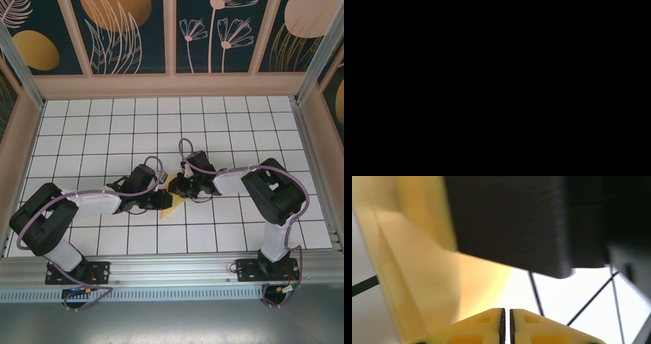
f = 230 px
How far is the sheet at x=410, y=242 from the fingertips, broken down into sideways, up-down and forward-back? It needs 4.4 cm to the left, 2.6 cm up and 2.0 cm forward.
